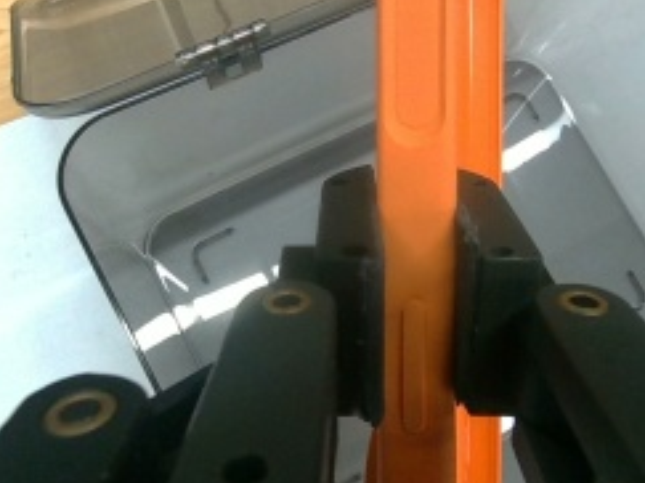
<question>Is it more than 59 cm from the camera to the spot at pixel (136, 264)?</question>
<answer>Nope.</answer>
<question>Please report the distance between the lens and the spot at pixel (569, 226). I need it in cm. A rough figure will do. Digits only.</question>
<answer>28</answer>
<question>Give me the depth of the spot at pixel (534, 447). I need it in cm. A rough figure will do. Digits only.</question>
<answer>8</answer>
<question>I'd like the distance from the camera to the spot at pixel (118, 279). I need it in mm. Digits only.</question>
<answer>261</answer>
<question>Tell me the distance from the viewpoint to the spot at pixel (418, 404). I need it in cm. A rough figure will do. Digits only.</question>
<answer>9</answer>
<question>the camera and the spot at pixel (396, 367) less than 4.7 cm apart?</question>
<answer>Nope.</answer>
